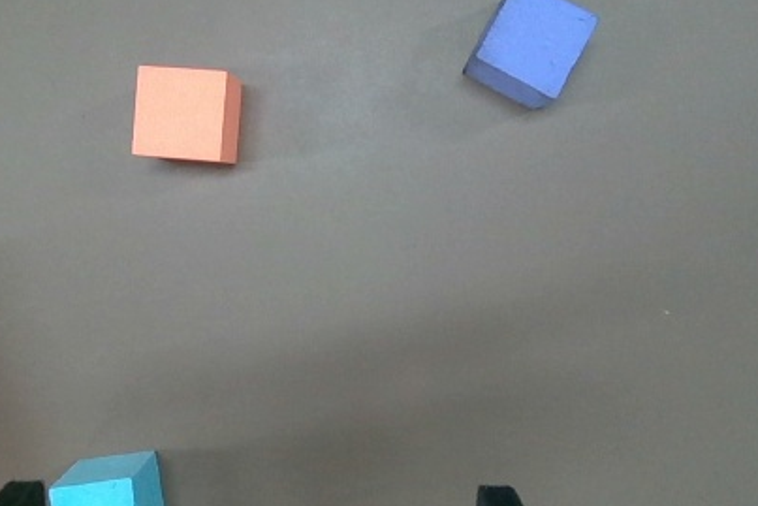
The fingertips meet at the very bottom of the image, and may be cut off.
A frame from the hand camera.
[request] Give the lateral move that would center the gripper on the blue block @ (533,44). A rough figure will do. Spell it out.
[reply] six inches right
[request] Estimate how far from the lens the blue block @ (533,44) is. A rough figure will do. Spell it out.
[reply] eighteen inches
